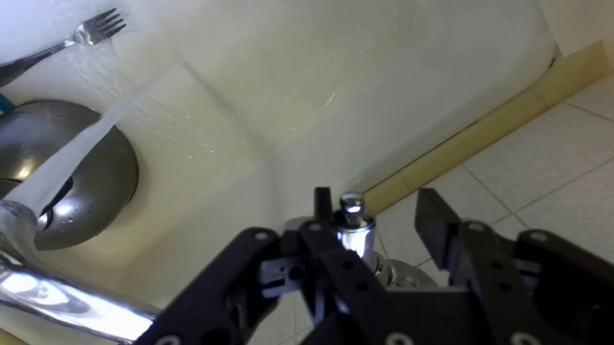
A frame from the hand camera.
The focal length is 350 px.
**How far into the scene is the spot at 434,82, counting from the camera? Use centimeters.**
43

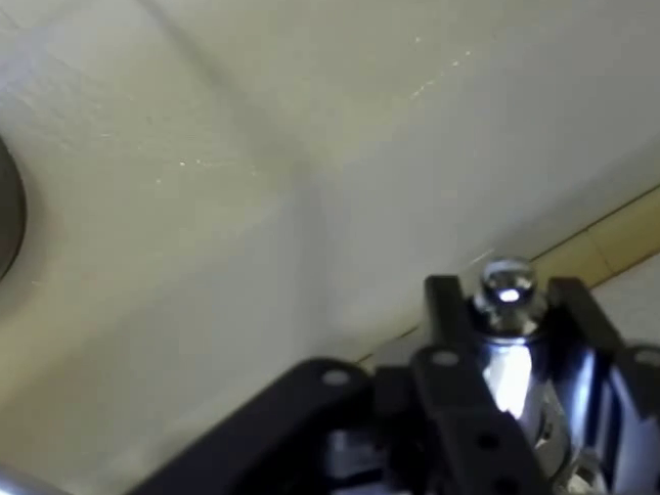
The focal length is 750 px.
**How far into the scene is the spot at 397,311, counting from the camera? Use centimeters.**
54

